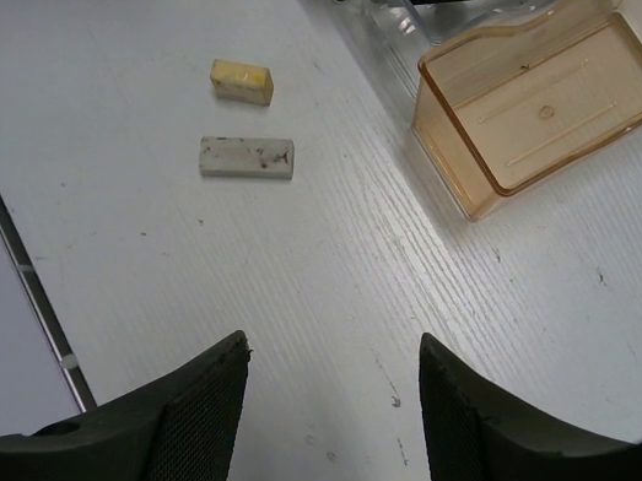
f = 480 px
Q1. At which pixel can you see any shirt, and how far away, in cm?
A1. This photo doesn't show any shirt.

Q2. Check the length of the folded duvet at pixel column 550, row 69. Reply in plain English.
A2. No folded duvet in view, so I can't say.

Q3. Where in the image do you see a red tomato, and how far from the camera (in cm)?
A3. I'd need a view that shows the red tomato, and this one doesn't.

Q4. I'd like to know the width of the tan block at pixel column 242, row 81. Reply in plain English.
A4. Width-wise, the tan block at pixel column 242, row 81 comes in at 2.3 cm.

